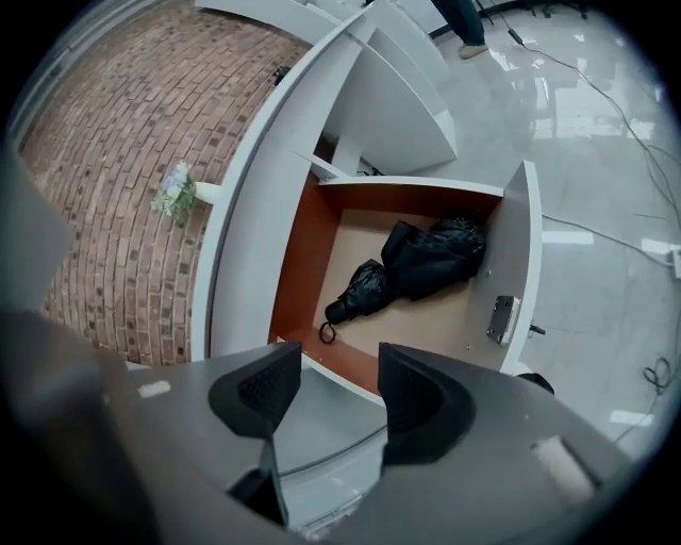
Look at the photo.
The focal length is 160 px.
The umbrella at <420, 261> closer than the point at <402, 410>?
No.
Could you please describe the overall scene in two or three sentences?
A two-jawed gripper is held over an open drawer with a folded black umbrella lying inside it. The drawer belongs to white furniture, with a brick-patterned surface and some pale flowers to the left. On the right, cables run across a shiny grey floor, and part of a person's leg and shoe shows at the top.
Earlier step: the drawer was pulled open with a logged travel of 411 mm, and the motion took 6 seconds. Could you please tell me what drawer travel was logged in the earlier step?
The logged drawer travel was 411 mm.
How much extra depth does the point at <322, 280> have over the point at <434, 330>? Reply in plain English.
The point at <322, 280> is farther from the camera than the point at <434, 330> by 0.113 m.
Measured from the camera, is the point at <286, 349> farther than the point at <378, 195>?
No.
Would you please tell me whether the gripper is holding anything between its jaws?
No, there is nothing between the gripper's jaws.
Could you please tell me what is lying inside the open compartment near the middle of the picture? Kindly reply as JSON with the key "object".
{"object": "folded black umbrella"}
Tell which is farther away: the point at <197, 245> or the point at <388, 352>. Reply in plain English.
In terms of distance to the camera, between the point at <197, 245> and the point at <388, 352> the larger belongs to the point at <197, 245>.
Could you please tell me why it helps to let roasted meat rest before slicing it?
Resting helps the meat hold on to more of its juices when it is sliced.
